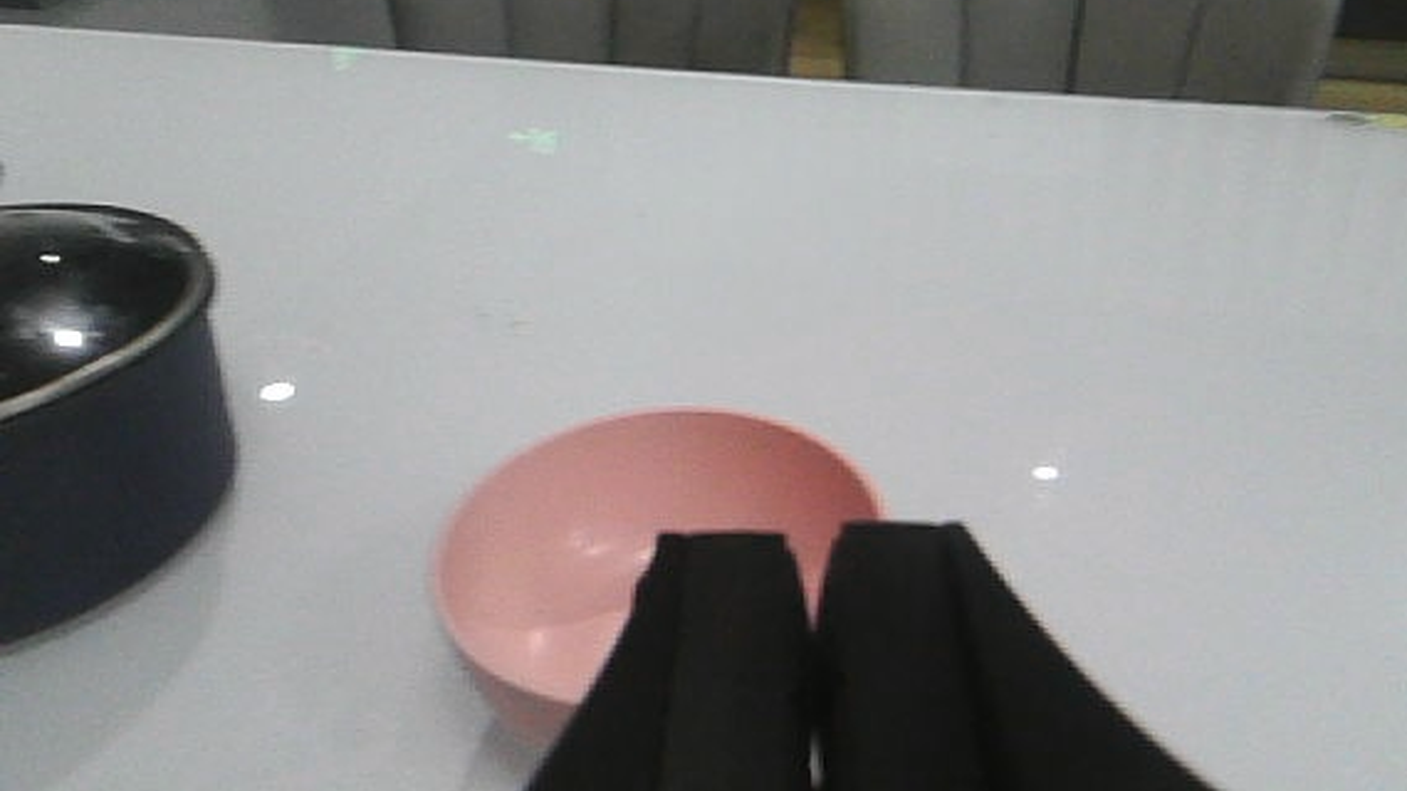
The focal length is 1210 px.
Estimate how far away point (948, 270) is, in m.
0.650
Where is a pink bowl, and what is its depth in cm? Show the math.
Position in the image: (547, 549)
Edges: (448, 631), (831, 452)
Apparent span = √((831 − 448)² + (631 − 452)²) = 423 px
Physical span ≈ 13.6 cm
Depth = focal length × physical span ÷ apparent span = 1210 × 13.6 ÷ 423 = 38.9 cm
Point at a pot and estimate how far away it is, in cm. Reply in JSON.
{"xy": [117, 446], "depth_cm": 39.9}
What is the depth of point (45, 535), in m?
0.392
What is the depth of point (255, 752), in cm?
37.0
